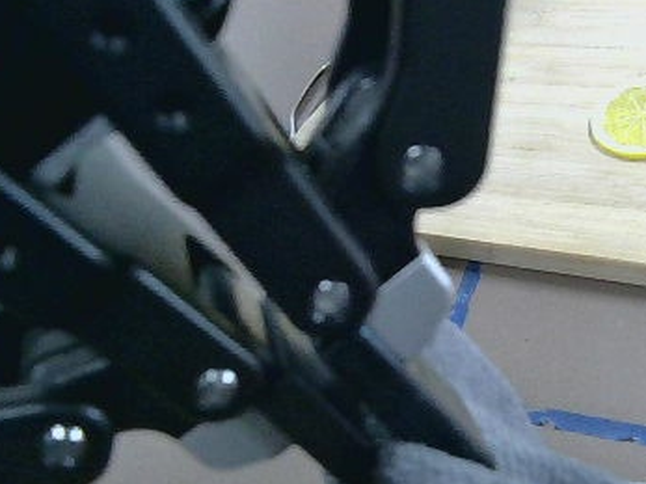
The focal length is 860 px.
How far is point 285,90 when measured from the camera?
24.35 inches

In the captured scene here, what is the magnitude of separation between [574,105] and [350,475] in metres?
0.41

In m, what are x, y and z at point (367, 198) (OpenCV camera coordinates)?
(0.006, -0.006, 0.115)

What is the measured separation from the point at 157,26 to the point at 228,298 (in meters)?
0.04

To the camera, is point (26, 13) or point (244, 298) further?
point (244, 298)

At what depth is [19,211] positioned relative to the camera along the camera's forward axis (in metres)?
0.10

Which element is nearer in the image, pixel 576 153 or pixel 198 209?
pixel 198 209

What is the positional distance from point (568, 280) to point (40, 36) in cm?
37.5

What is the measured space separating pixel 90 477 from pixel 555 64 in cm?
47.2

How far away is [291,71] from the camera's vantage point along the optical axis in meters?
0.63

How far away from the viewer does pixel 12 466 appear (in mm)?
109

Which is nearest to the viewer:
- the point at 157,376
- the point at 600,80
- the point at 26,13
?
the point at 26,13

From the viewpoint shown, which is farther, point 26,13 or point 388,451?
point 388,451

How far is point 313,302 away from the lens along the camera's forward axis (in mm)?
112

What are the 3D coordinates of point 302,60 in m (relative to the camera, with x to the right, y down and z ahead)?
(-0.014, -0.131, 0.638)

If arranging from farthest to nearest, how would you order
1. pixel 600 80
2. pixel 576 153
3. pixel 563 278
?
pixel 600 80, pixel 576 153, pixel 563 278

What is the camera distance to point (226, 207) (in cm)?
10.2

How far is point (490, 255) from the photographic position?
450 millimetres

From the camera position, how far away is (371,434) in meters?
0.13

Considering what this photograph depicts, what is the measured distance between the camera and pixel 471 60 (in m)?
0.10

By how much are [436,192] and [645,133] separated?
1.257ft

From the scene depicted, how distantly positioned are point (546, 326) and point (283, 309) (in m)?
0.33

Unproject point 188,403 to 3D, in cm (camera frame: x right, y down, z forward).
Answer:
(-1.7, 2.1, 11.3)
